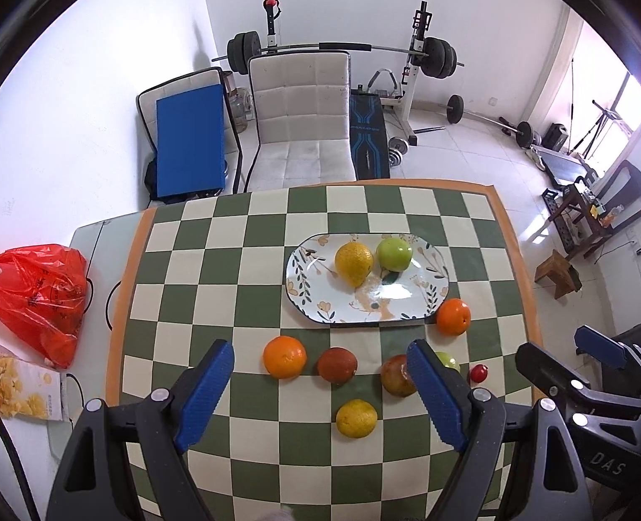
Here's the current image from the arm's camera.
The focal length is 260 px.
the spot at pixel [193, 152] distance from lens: 84 cm
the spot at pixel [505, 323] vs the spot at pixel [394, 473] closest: the spot at pixel [394, 473]
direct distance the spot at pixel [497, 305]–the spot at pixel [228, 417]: 52 cm
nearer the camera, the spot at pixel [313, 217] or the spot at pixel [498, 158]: the spot at pixel [313, 217]
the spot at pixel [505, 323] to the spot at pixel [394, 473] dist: 33 cm
